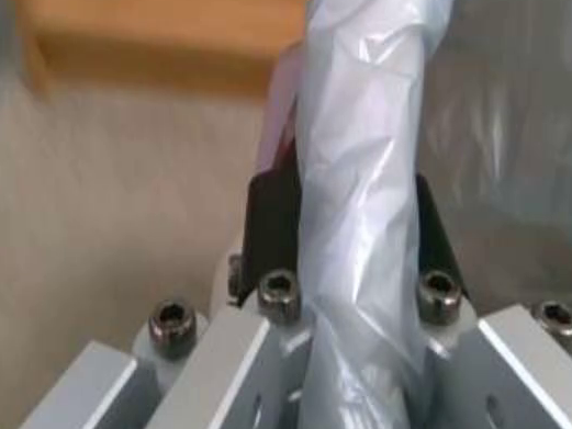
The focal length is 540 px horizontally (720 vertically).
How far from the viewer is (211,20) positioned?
45.3 cm

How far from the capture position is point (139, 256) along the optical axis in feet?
1.424

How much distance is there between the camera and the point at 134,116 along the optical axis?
48.1 centimetres

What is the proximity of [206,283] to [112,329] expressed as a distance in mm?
75

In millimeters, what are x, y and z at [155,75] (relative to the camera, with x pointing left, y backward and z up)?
(116, -473, 93)

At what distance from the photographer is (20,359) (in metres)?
0.390

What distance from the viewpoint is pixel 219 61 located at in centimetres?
45.8

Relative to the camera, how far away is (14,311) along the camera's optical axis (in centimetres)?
40.2

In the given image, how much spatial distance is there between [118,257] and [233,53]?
157mm

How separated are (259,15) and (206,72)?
60mm

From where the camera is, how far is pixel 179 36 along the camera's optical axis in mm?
441

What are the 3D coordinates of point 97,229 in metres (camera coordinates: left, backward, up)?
(0.153, -0.437, -0.009)

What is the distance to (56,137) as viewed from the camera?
0.463 metres

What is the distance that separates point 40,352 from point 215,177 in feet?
0.562

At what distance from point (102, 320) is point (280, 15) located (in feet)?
0.791

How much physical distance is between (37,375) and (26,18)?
20.9cm

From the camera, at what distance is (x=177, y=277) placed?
0.431 m

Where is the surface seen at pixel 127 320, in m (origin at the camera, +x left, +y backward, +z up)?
(0.120, -0.414, -0.060)
